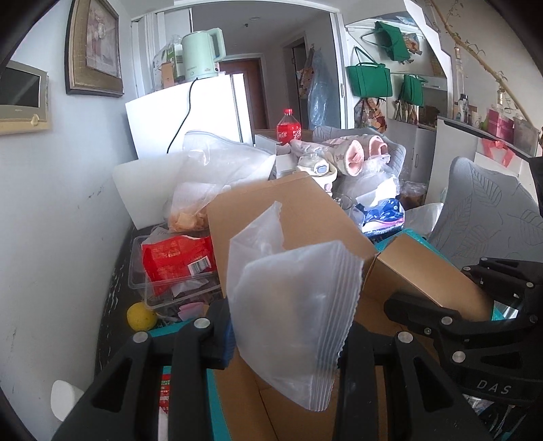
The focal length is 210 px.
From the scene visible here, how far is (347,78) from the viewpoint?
4.594 ft

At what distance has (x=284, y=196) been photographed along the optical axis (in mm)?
394

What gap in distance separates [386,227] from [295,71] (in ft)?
9.32

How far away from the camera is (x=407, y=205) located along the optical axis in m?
1.54

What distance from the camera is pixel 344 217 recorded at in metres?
0.34

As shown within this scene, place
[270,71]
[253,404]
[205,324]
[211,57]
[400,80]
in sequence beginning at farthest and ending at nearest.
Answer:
[270,71] > [400,80] > [211,57] > [253,404] > [205,324]

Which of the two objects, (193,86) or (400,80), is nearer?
(193,86)

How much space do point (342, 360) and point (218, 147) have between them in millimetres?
352

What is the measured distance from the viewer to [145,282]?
0.29m

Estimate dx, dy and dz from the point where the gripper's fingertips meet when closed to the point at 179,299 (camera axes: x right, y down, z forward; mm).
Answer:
(-153, 83, 184)

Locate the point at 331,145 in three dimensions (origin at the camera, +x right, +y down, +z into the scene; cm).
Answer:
(15.7, -21.7, 49.5)

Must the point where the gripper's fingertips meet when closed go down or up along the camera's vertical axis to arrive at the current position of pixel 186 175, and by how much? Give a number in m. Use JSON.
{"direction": "up", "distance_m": 0.135}

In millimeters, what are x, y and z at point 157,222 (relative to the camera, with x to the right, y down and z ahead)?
(-286, -18, 471)

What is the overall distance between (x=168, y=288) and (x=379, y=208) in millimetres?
464

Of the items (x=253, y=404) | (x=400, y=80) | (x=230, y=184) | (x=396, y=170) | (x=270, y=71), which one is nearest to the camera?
(x=253, y=404)

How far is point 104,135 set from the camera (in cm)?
52.9

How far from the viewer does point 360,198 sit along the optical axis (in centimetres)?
44.4

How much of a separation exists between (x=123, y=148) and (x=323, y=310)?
1006mm

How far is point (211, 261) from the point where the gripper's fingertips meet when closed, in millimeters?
250

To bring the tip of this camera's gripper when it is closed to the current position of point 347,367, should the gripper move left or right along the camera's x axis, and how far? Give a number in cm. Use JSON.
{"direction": "right", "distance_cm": 2.6}

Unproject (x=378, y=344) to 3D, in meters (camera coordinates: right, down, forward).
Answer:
(0.044, 0.047, 0.067)

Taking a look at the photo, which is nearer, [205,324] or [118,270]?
[205,324]

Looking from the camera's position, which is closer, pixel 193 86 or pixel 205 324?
pixel 205 324

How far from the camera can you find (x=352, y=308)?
68mm

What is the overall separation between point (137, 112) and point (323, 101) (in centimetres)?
174.2

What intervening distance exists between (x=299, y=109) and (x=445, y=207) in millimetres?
2613

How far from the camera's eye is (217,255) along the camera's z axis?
0.982ft
